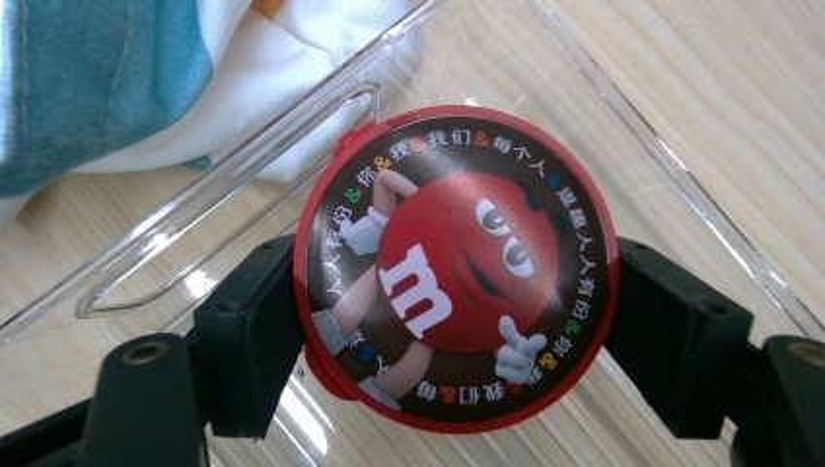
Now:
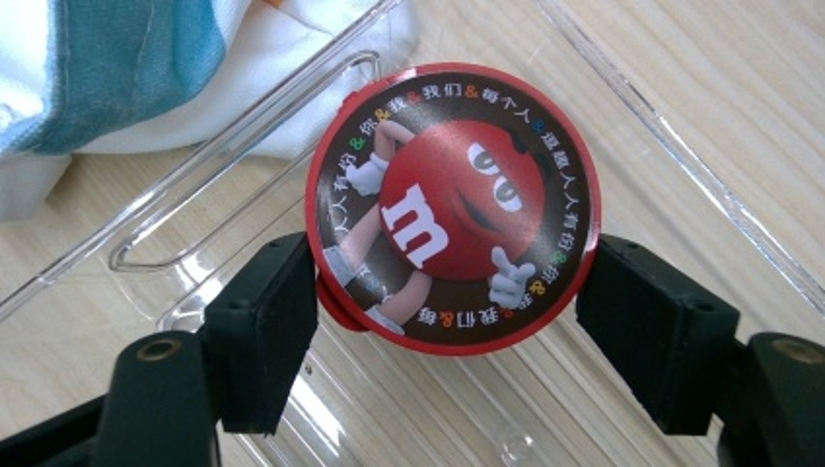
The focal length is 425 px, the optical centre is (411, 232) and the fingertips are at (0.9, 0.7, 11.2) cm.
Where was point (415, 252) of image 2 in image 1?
[415, 320]
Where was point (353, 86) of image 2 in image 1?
[353, 115]
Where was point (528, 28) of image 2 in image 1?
[536, 47]
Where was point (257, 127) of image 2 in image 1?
[254, 159]
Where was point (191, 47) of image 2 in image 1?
[175, 66]
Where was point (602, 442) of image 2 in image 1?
out of view
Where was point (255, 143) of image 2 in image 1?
[253, 174]
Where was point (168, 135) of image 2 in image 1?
[152, 154]
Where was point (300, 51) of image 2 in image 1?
[295, 70]
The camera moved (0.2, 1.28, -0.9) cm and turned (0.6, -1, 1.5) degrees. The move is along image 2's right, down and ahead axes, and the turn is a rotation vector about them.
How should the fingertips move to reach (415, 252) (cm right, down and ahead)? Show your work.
Same point in image 1: (415, 320)
Lens distortion: small
Corrected for the turn = (415, 320) rotated by (-0.6, 1, -1.5) degrees = (425, 324)
Parallax in y = 324 - 252 = 72 px
Pixels from centre = 324 - 232 = 92 px
Depth = (focal length × move down - pixels from centre × move ahead) / parallax = (425 × 1.28 - 92 × (-0.9)) / 72 = (544 - (-82.8)) / 72 = 626.8 / 72 = 8.7 cm
Right of the camera = (x - centre x) × depth / focal length = (415 - 411) × 8.7 / 425 = 0.1 cm
Down from the camera = (y - centre y) × depth / focal length = (252 - 232) × 8.7 / 425 = 0.4 cm
Offset = (right, down, depth) - fingertips = (0.1, 0.4, 8.7) - (0.9, 0.7, 11.2) = (-0.8, -0.3, -2.5) cm
Between the fingers? maybe
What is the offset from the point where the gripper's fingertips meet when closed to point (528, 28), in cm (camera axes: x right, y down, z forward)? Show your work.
Same point in image 1: (536, 47)
Lens distortion: small
Corrected for the turn = (536, 47) rotated by (-0.6, 1, -1.5) degrees = (539, 48)
Parallax in y = 48 - 28 = 20 px
Pixels from centre = 48 - 232 = -184 px
Depth = (focal length × move down - pixels from centre × move ahead) / parallax = (425 × 1.28 - (-184) × (-0.9)) / 20 = (544 - 165.6) / 20 = 378.4 / 20 = 18.9 cm
Right of the camera = (x - centre x) × depth / focal length = (528 - 411) × 18.9 / 425 = 5.2 cm
Down from the camera = (y - centre y) × depth / focal length = (28 - 232) × 18.9 / 425 = -9.1 cm
Offset = (right, down, depth) - fingertips = (5.2, -9.1, 18.9) - (0.9, 0.7, 11.2) = (4.3, -9.8, 7.7) cm
Between the fingers? no
